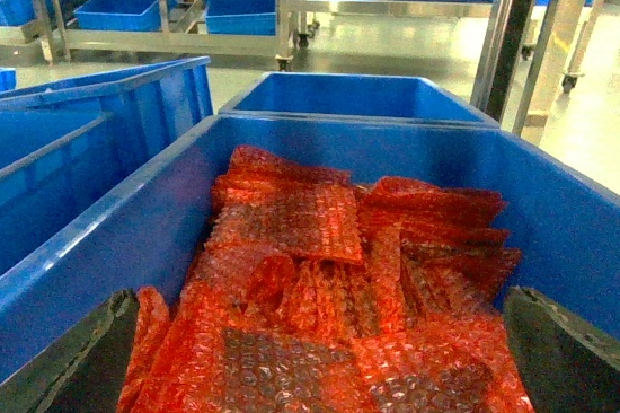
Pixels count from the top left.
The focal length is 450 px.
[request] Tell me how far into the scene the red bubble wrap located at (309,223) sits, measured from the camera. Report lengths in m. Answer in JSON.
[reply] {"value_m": 0.438}
